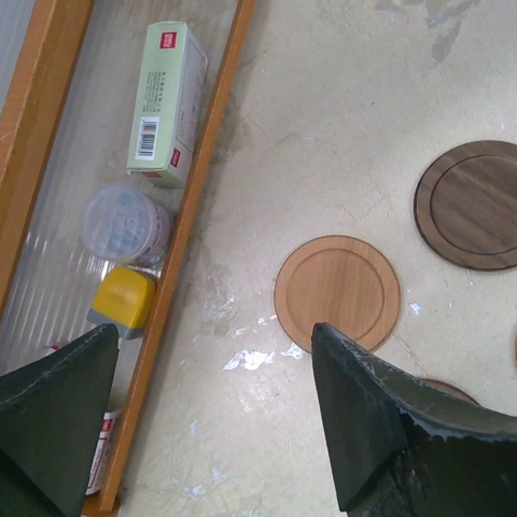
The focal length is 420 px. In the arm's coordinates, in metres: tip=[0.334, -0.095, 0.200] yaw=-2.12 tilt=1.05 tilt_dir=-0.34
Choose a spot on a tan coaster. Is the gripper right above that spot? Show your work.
Tan coaster: at (337, 293)
Spot straight below the gripper: (302, 335)
Gap right in the image ≈ 0.026 m
Gap up in the image ≈ 0.030 m
Image right, in the arm's axes = (cos(yaw), sin(yaw)) = (cos(-2.12), sin(-2.12)) = (-0.522, -0.853)
Image up, in the arm's axes = (-sin(yaw), cos(yaw)) = (0.853, -0.522)
Move = gap right × image right + gap up × image up = 0.026 × (-0.522, -0.853) + 0.030 × (0.853, -0.522) = (0.012, -0.038) m
New position = tip + move = (0.334, -0.095) + (0.012, -0.038) = (0.346, -0.133) m
Distance to move = √(0.012² + (-0.038)²) = 0.040 m
Lined up (within 0.02 m)? 0.040 ≥ 0.02, so no
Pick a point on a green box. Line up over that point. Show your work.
Green box: at (165, 102)
Spot straight below the gripper: (302, 335)
Gap right in the image ≈ -0.084 m
Gap up in the image ≈ 0.169 m
Image right, in the arm's axes = (cos(yaw), sin(yaw)) = (cos(-2.12), sin(-2.12)) = (-0.522, -0.853)
Image up, in the arm's axes = (-sin(yaw), cos(yaw)) = (0.853, -0.522)
Move = gap right × image right + gap up × image up = -0.084 × (-0.522, -0.853) + 0.169 × (0.853, -0.522) = (0.188, -0.017) m
New position = tip + move = (0.334, -0.095) + (0.188, -0.017) = (0.522, -0.112) m
Distance to move = √(0.188² + (-0.017)²) = 0.189 m
Already lined up (within 0.02 m)? 0.189 ≥ 0.02, so no
